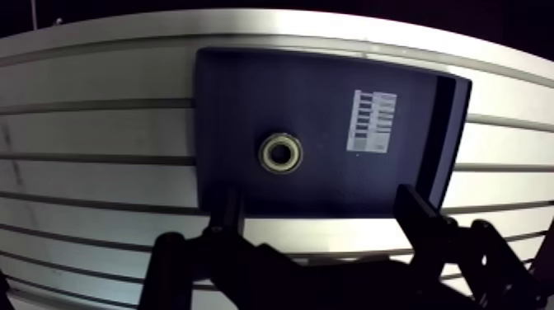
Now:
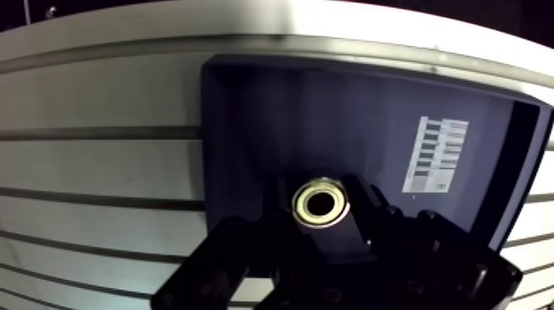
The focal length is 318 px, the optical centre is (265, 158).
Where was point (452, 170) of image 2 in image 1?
[387, 133]
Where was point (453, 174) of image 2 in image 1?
[389, 137]
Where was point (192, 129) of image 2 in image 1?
[187, 100]
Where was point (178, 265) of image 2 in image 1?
[173, 215]
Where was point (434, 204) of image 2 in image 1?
[377, 162]
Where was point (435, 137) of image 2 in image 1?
[369, 106]
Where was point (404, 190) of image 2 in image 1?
[348, 148]
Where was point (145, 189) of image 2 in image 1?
[151, 148]
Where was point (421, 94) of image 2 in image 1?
[354, 72]
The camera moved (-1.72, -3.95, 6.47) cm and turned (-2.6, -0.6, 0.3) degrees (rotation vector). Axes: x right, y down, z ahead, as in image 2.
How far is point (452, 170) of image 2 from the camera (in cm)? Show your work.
Same point in image 1: (387, 133)
Lens distortion: too large to triangulate
Depth by eye ~ 17.7 cm
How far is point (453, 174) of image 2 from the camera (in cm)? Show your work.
Same point in image 1: (389, 137)
Lens distortion: too large to triangulate
Depth by eye ~ 17.9 cm
